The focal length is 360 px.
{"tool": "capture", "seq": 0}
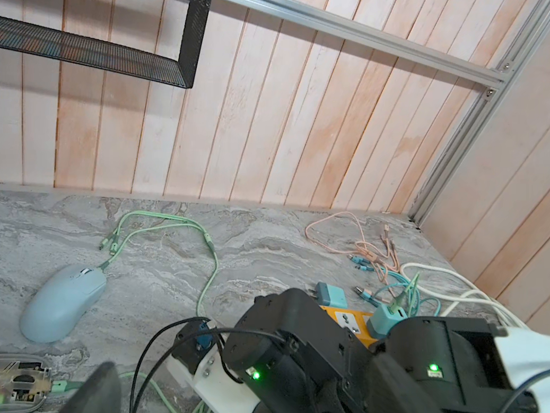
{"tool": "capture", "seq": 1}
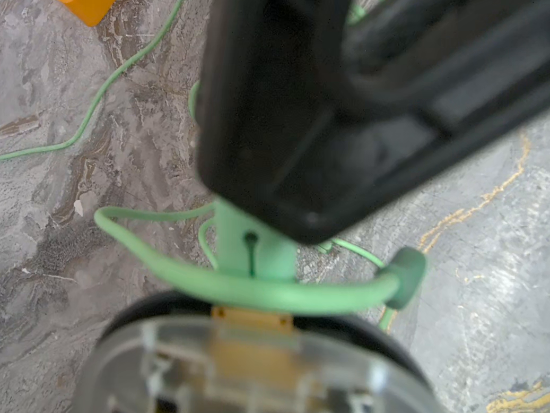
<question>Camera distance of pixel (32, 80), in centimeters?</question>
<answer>Looks like 27.8 centimeters.</answer>
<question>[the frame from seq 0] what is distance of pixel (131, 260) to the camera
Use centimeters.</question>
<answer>Its depth is about 52.9 centimeters.</answer>
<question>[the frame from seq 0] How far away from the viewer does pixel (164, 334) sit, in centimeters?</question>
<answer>Close to 46.4 centimeters.</answer>
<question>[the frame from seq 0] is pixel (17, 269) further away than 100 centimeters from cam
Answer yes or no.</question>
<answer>No</answer>
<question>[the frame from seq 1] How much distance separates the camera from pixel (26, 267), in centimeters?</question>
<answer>Roughly 26.1 centimeters.</answer>
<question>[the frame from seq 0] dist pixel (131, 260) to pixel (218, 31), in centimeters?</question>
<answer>~37.5 centimeters</answer>
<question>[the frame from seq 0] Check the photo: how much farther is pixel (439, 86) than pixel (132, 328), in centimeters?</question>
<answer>36.1 centimeters, approximately.</answer>
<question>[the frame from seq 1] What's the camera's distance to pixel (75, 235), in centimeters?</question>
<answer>25.7 centimeters or so.</answer>
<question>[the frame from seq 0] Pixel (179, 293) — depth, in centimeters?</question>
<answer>51.9 centimeters.</answer>
